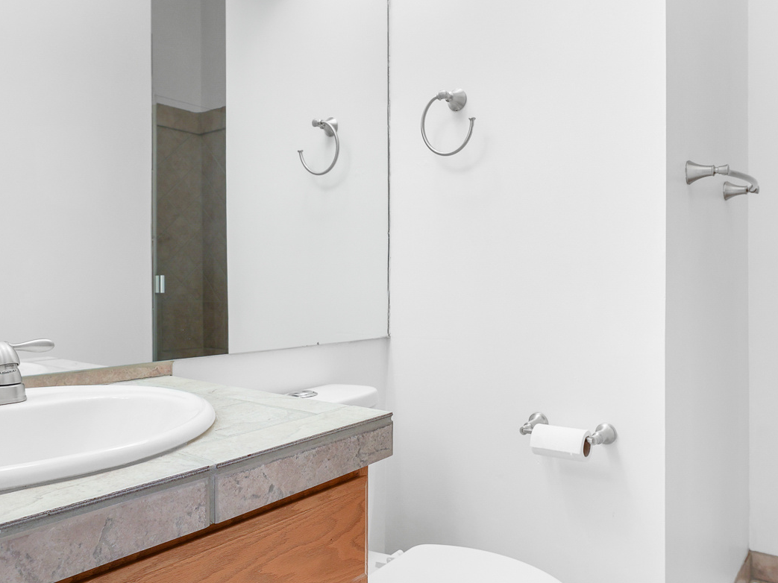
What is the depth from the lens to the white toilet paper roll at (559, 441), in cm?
140.6
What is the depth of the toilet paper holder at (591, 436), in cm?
141.2
